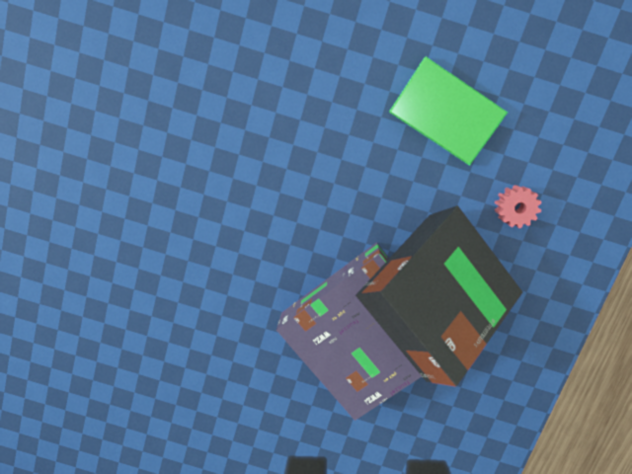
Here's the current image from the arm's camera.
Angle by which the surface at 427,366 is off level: 53 degrees
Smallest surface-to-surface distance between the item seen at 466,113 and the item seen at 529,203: 3 cm
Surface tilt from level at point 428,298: 37 degrees
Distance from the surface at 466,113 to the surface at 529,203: 7 cm
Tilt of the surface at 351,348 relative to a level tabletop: 0 degrees
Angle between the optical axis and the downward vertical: 14 degrees
